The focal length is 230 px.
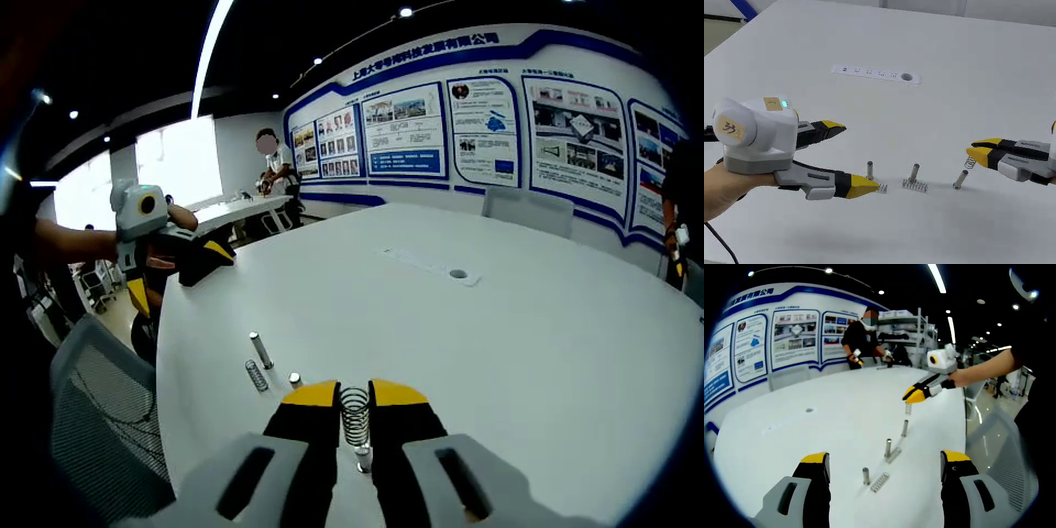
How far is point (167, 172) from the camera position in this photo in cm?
292.7

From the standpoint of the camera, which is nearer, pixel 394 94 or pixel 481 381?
pixel 481 381

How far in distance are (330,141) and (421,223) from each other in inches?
120.22

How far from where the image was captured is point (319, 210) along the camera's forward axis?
4.156 metres

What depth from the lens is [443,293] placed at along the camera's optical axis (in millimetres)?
407

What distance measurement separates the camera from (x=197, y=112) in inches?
103.87

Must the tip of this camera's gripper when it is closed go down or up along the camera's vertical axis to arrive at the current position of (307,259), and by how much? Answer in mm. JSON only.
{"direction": "up", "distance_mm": 97}

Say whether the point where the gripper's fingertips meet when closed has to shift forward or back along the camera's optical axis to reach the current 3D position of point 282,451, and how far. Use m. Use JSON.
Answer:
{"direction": "back", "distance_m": 0.078}

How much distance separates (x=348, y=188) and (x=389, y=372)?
131.66 inches

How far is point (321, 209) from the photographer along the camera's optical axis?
4.070m

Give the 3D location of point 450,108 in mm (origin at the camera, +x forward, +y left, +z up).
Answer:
(1665, -897, 1557)

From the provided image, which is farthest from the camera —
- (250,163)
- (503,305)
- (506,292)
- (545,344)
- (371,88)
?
(250,163)

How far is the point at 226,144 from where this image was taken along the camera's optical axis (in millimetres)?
3481

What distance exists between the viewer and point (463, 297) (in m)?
0.387

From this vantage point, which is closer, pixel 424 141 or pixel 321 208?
pixel 424 141

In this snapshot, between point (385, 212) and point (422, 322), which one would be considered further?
point (385, 212)

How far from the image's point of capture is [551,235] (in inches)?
25.51

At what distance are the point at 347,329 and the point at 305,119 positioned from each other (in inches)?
168.36

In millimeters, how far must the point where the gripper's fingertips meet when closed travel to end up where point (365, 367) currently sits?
159

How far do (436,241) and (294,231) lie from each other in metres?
0.545

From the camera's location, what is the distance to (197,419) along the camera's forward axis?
0.633 feet

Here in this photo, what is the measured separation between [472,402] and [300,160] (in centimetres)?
461.0

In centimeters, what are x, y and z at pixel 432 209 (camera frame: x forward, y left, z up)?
(104.6, -36.9, 30.1)

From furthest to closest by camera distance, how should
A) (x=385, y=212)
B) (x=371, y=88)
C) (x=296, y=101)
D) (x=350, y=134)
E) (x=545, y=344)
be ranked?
(x=296, y=101) > (x=350, y=134) > (x=371, y=88) > (x=385, y=212) > (x=545, y=344)

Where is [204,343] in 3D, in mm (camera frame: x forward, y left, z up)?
(327, 264, -124)

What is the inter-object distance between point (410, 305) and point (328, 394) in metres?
0.316

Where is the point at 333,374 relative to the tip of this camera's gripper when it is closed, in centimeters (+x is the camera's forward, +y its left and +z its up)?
(14.2, 3.1, -6.5)
